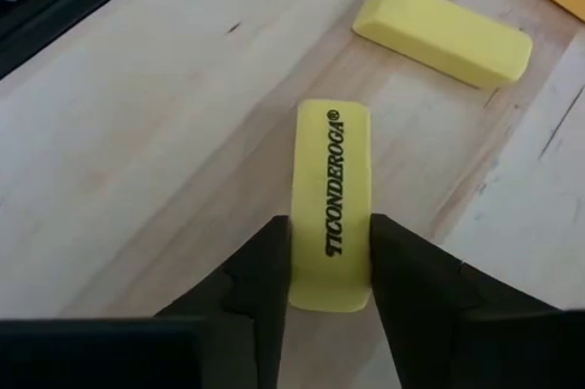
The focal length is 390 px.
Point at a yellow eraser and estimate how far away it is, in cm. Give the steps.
Position in the image: (475, 48)
Edge pixels: (366, 4), (524, 70)
Apparent size = √((524 - 366)² + (70 - 4)²) = 171 px
True size ≈ 5.7 cm
Distance = focal length · true size / apparent size = 390 · 5.7 / 171 = 13.0 cm
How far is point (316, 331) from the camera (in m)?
0.104
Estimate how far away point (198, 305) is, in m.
0.061
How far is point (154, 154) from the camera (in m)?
0.119
